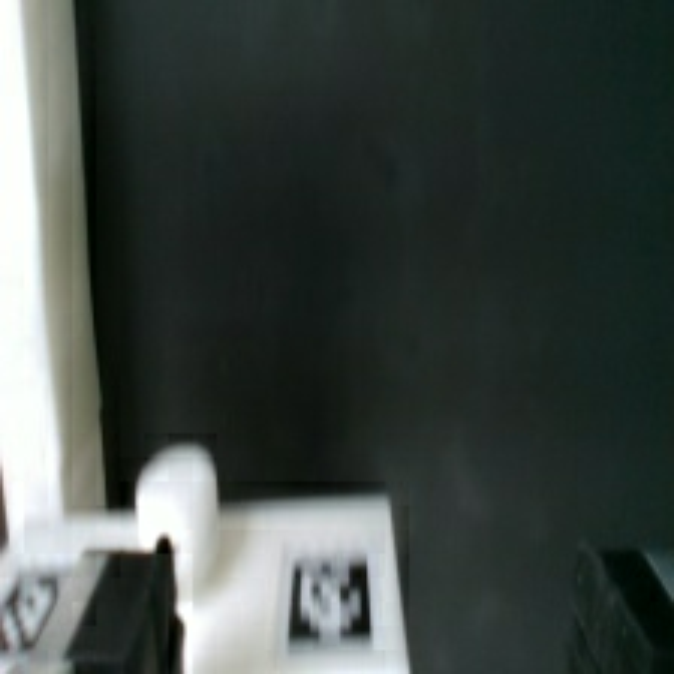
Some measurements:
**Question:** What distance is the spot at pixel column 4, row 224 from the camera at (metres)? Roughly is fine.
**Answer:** Around 0.15 m.

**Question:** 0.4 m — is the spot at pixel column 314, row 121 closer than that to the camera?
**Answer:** yes

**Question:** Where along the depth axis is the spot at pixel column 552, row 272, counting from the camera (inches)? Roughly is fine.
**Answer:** About 7 in.

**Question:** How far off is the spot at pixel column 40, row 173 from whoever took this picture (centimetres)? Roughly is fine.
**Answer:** It's roughly 15 cm from the lens.

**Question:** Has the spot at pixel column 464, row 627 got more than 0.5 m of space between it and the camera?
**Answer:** no

